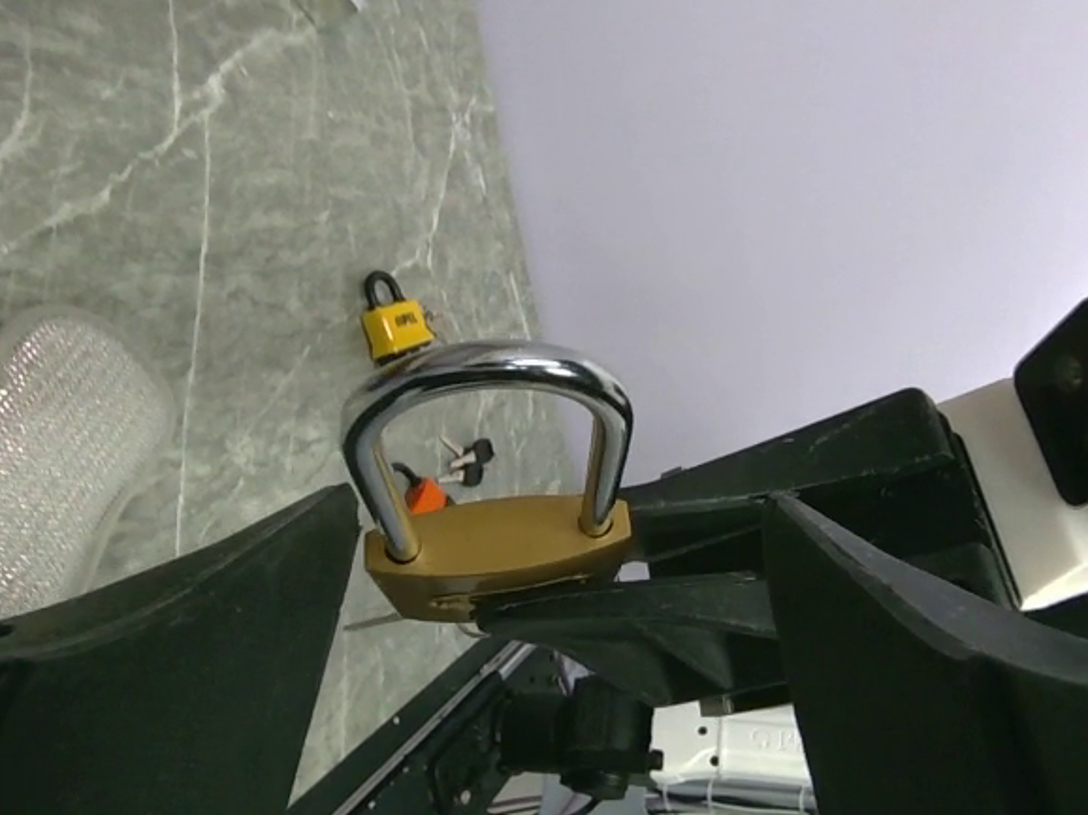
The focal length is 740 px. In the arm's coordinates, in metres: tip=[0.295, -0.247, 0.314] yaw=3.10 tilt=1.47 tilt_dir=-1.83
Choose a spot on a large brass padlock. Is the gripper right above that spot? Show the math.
Large brass padlock: pixel (433, 563)
Spot straight below the gripper: (559, 506)
Gap right in the picture ≈ -0.004 m
Gap up in the picture ≈ -0.010 m
Picture right, in the arm's axes = (cos(yaw), sin(yaw)) = (cos(3.10), sin(3.10)) = (-0.999, 0.042)
Picture up, in the arm's axes = (-sin(yaw), cos(yaw)) = (-0.042, -0.999)
Move = gap right · picture right + gap up · picture up = -0.004 · (-0.999, 0.042) + (-0.010) · (-0.042, -0.999) = (0.004, 0.010) m
Target = tip + move = (0.295, -0.247) + (0.004, 0.010) = (0.299, -0.237) m
Length of the move = √(0.004² + 0.010²) = 0.011 m
Lined up (within 0.02 m)? 0.011 < 0.02, so yes
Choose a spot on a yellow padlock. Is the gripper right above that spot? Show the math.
Yellow padlock: pixel (396, 328)
Spot straight below the gripper: (559, 506)
Gap right in the picture ≈ 0.225 m, ignoring height (the point only appears left of the landing spot because of the viewpoint)
Gap up in the picture ≈ 0.244 m
Picture right, in the arm's axes = (cos(yaw), sin(yaw)) = (cos(3.10), sin(3.10)) = (-0.999, 0.042)
Picture up, in the arm's axes = (-sin(yaw), cos(yaw)) = (-0.042, -0.999)
Move = gap right · picture right + gap up · picture up = 0.225 · (-0.999, 0.042) + 0.244 · (-0.042, -0.999) = (-0.235, -0.234) m
Target = tip + move = (0.295, -0.247) + (-0.235, -0.234) = (0.060, -0.481) m
Length of the move = √((-0.235)² + (-0.234)²) = 0.332 m
Lined up (within 0.02 m)? 0.332 ≥ 0.02, so no
